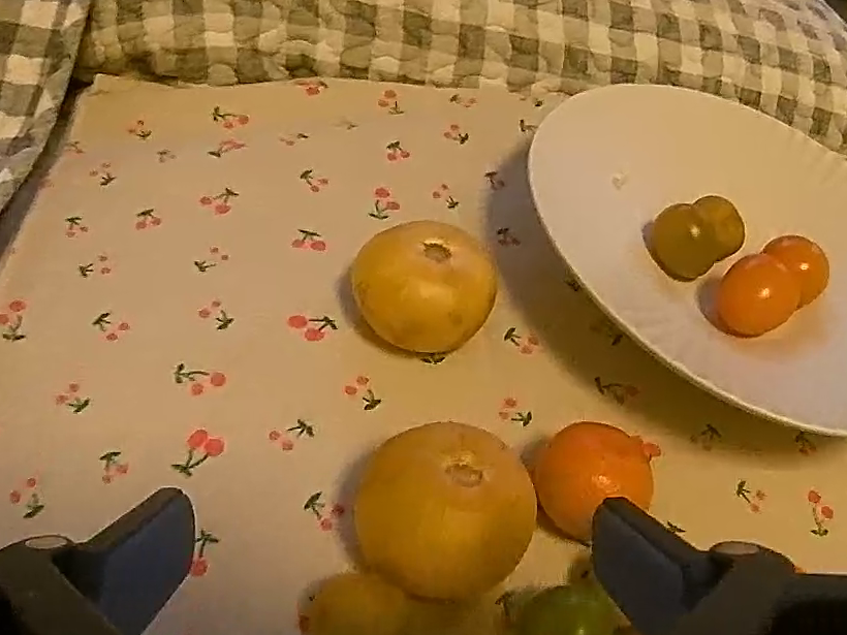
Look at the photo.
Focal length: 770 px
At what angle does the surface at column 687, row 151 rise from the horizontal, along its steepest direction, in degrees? ~30°
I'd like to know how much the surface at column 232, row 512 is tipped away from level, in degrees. ~0°
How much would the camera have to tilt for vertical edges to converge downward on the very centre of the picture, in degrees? ~43°
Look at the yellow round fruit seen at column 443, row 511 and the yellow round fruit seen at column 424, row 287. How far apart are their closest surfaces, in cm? ~5.2 cm
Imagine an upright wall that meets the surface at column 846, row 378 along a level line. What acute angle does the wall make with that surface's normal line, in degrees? ~29°
